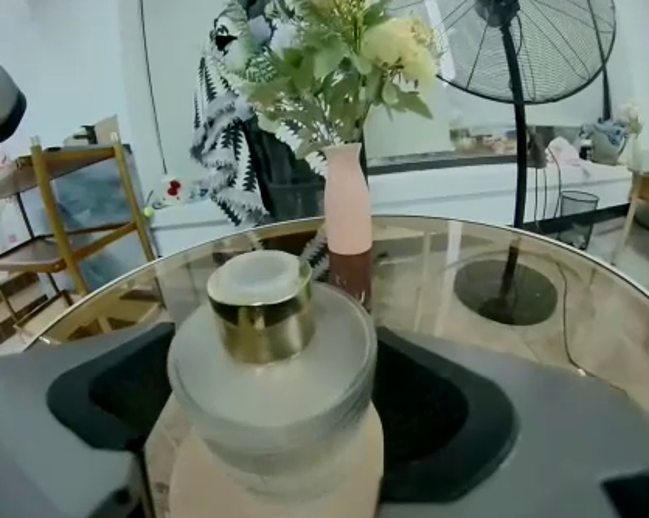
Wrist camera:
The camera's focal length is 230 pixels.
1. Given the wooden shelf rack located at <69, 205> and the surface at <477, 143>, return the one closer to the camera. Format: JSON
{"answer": "wooden shelf rack located at <69, 205>"}
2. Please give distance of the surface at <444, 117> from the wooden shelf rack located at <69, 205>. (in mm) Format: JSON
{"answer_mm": 1853}
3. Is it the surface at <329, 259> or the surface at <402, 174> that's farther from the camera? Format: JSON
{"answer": "surface at <402, 174>"}
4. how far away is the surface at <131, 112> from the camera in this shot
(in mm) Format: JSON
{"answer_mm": 815}
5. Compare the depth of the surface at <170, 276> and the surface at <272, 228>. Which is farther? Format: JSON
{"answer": "surface at <272, 228>"}
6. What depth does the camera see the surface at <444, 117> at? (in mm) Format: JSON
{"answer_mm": 1100}
